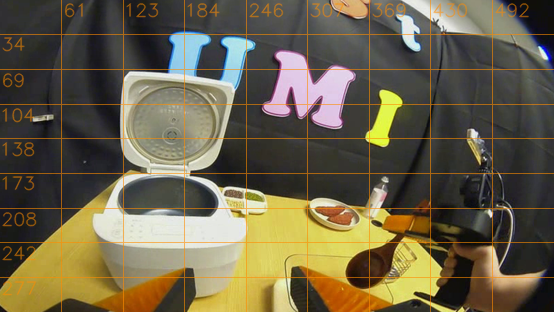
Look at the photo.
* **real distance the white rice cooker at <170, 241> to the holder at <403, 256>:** 25.1 inches.
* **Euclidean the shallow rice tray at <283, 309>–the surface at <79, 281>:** 15.4 inches.
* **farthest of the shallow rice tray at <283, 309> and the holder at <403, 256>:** The holder.
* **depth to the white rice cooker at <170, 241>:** 9.2 inches.
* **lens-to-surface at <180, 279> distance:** 4.3 inches.
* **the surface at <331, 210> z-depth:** 32.0 inches.
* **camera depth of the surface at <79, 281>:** 8.3 inches.
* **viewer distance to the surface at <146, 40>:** 25.5 inches.
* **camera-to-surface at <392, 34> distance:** 32.3 inches.
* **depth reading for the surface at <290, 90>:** 32.9 inches.
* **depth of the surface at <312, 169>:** 38.2 inches.
